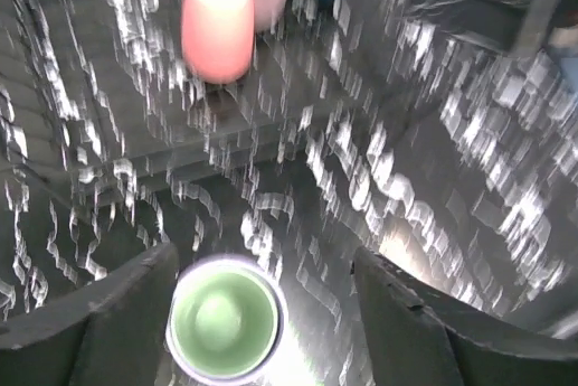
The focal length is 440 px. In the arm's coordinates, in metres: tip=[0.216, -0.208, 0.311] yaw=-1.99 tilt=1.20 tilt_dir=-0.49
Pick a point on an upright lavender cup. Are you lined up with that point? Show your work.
Upright lavender cup: pixel (224, 321)
Going straight down, the gripper lands at: (217, 312)
Gap right in the image: about 0.007 m
Gap up in the image: about -0.008 m
Image right, in the arm's axes = (cos(yaw), sin(yaw)) = (cos(-1.99), sin(-1.99)) = (-0.407, -0.913)
Image up, in the arm's axes = (-sin(yaw), cos(yaw)) = (0.913, -0.407)
Move = gap right * image right + gap up * image up = 0.007 * (-0.407, -0.913) + (-0.008) * (0.913, -0.407) = (-0.010, -0.003) m
New position = tip + move = (0.216, -0.208) + (-0.010, -0.003) = (0.206, -0.211) m
Distance to move = sqrt((-0.010)^2 + (-0.003)^2) = 0.010 m
Lined up (within 0.02 m)? 0.010 < 0.02, so yes
